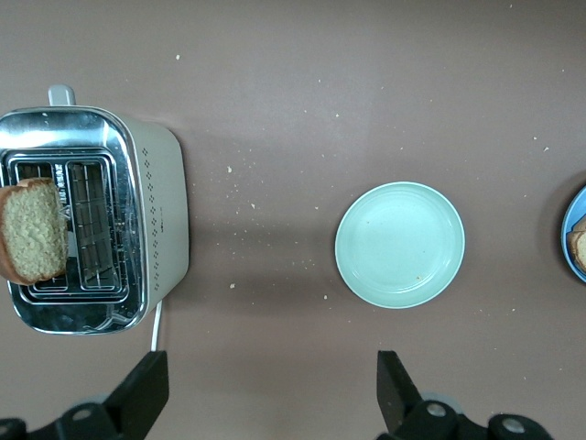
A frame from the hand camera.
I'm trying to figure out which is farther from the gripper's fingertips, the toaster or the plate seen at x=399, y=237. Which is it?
The plate.
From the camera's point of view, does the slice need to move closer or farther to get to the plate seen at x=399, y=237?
Farther.
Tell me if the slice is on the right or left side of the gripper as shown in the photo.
Left.
